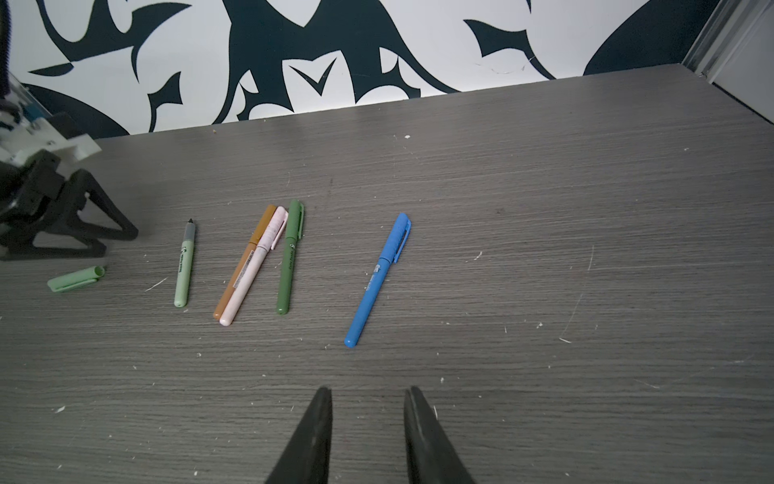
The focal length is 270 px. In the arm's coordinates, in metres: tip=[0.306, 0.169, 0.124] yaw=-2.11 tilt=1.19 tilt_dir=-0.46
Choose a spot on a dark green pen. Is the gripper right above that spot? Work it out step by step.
Dark green pen: pixel (294, 227)
Spot straight below the gripper: (402, 444)
Gap right in the image ≈ -0.102 m
Gap up in the image ≈ 0.190 m
Image right, in the arm's axes = (cos(yaw), sin(yaw)) = (cos(-2.11), sin(-2.11)) = (-0.513, -0.858)
Image up, in the arm's axes = (-sin(yaw), cos(yaw)) = (0.858, -0.513)
Move = gap right × image right + gap up × image up = -0.102 × (-0.513, -0.858) + 0.190 × (0.858, -0.513) = (0.215, -0.010) m
Goal = tip + move = (0.306, 0.169) + (0.215, -0.010) = (0.521, 0.159) m
Length of the move = √(0.215² + (-0.010)²) = 0.215 m
Lined up (within 0.02 m)? 0.215 ≥ 0.02, so no
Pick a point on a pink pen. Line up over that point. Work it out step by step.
Pink pen: pixel (267, 243)
Spot straight below the gripper: (402, 444)
Gap right in the image ≈ -0.132 m
Gap up in the image ≈ 0.175 m
Image right, in the arm's axes = (cos(yaw), sin(yaw)) = (cos(-2.11), sin(-2.11)) = (-0.513, -0.858)
Image up, in the arm's axes = (-sin(yaw), cos(yaw)) = (0.858, -0.513)
Move = gap right × image right + gap up × image up = -0.132 × (-0.513, -0.858) + 0.175 × (0.858, -0.513) = (0.218, 0.023) m
Goal = tip + move = (0.306, 0.169) + (0.218, 0.023) = (0.524, 0.192) m
Length of the move = √(0.218² + 0.023²) = 0.219 m
Lined up to begin with (within 0.02 m)? 0.219 ≥ 0.02, so no
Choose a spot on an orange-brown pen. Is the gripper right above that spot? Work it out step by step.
Orange-brown pen: pixel (270, 209)
Spot straight below the gripper: (402, 444)
Gap right in the image ≈ -0.139 m
Gap up in the image ≈ 0.224 m
Image right, in the arm's axes = (cos(yaw), sin(yaw)) = (cos(-2.11), sin(-2.11)) = (-0.513, -0.858)
Image up, in the arm's axes = (-sin(yaw), cos(yaw)) = (0.858, -0.513)
Move = gap right × image right + gap up × image up = -0.139 × (-0.513, -0.858) + 0.224 × (0.858, -0.513) = (0.263, 0.004) m
Goal = tip + move = (0.306, 0.169) + (0.263, 0.004) = (0.569, 0.173) m
Length of the move = √(0.263² + 0.004²) = 0.263 m
Lined up (within 0.02 m)? 0.263 ≥ 0.02, so no
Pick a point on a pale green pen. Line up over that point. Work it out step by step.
Pale green pen: pixel (186, 249)
Spot straight below the gripper: (402, 444)
Gap right in the image ≈ -0.231 m
Gap up in the image ≈ 0.180 m
Image right, in the arm's axes = (cos(yaw), sin(yaw)) = (cos(-2.11), sin(-2.11)) = (-0.513, -0.858)
Image up, in the arm's axes = (-sin(yaw), cos(yaw)) = (0.858, -0.513)
Move = gap right × image right + gap up × image up = -0.231 × (-0.513, -0.858) + 0.180 × (0.858, -0.513) = (0.273, 0.106) m
Goal = tip + move = (0.306, 0.169) + (0.273, 0.106) = (0.579, 0.275) m
Length of the move = √(0.273² + 0.106²) = 0.293 m
Lined up to begin with (within 0.02 m)? 0.293 ≥ 0.02, so no
